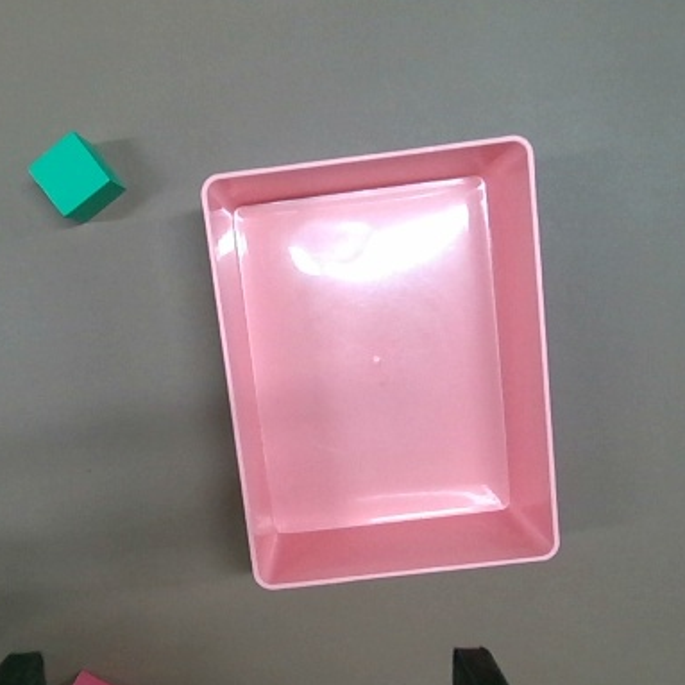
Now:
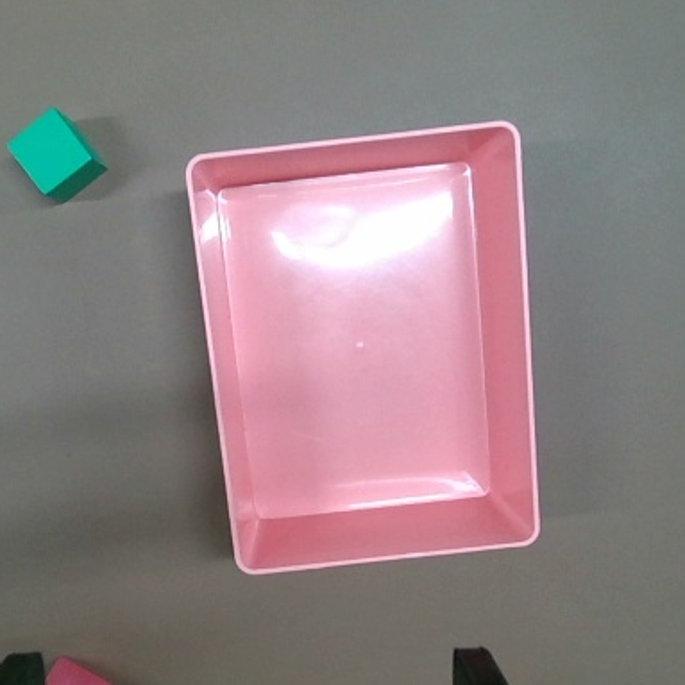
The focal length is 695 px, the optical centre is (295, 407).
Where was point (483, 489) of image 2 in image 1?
[503, 502]
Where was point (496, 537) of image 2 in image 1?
[516, 551]
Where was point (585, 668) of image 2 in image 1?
[610, 684]
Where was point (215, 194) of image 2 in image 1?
[231, 212]
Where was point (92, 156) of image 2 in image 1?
[110, 178]
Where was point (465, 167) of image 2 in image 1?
[480, 181]
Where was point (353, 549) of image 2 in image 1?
[371, 564]
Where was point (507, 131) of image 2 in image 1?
[520, 145]
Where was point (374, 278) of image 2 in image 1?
[390, 292]
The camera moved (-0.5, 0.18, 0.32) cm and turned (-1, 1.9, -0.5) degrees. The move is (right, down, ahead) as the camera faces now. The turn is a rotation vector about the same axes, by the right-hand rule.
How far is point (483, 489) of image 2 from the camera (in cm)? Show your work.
Match in image 1: (503, 502)
Lens distortion: small
With the camera's turn undone = (503, 502) rotated by (1, -1.9, 0.5) degrees = (477, 491)
Shift in x = 477 − 483 = -6 px, too small to triangulate
Depth by eye ≈ 63.9 cm
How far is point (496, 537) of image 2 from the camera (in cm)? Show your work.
Match in image 1: (516, 551)
Lens distortion: small
With the camera's turn undone = (516, 551) rotated by (1, -1.9, 0.5) degrees = (489, 539)
Shift in x = 489 − 496 = -7 px, too small to triangulate
Depth by eye ≈ 56.4 cm
